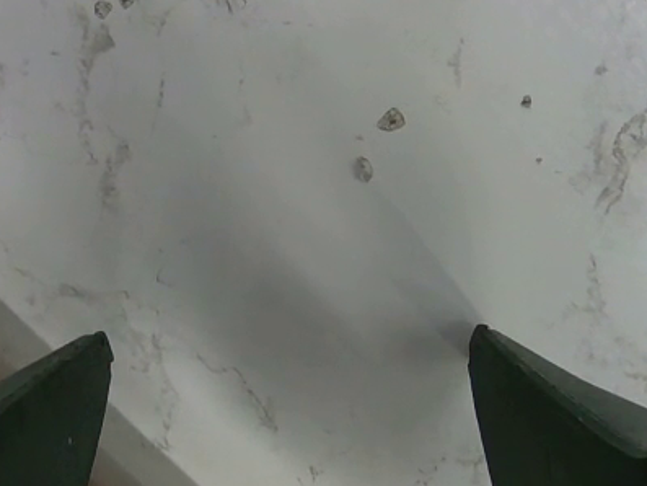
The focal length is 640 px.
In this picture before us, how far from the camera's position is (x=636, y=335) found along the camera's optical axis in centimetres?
14.9

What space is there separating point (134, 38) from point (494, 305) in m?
0.099

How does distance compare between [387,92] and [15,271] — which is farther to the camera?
[15,271]

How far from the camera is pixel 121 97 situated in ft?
0.457

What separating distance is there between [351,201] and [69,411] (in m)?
0.073

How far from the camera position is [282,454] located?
0.555 feet

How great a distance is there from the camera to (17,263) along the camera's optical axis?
156 mm

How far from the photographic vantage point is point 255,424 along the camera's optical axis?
16.7 cm

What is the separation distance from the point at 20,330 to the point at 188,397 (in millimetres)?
47

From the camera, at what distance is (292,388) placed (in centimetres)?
16.2

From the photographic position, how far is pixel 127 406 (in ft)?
0.552

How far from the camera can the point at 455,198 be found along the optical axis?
0.141 m

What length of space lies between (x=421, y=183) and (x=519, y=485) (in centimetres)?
6.4

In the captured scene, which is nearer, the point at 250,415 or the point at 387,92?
the point at 387,92

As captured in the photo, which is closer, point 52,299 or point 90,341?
point 90,341

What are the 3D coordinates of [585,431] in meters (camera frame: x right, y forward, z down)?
(0.037, 0.090, 0.027)

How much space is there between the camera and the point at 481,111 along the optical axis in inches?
5.29

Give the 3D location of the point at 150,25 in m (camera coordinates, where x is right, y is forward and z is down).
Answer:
(-0.036, 0.134, -0.046)

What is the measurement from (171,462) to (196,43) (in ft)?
0.365

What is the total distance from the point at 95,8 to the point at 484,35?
3.16 inches

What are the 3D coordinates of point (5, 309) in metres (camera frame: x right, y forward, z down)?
(-0.082, 0.161, 0.017)
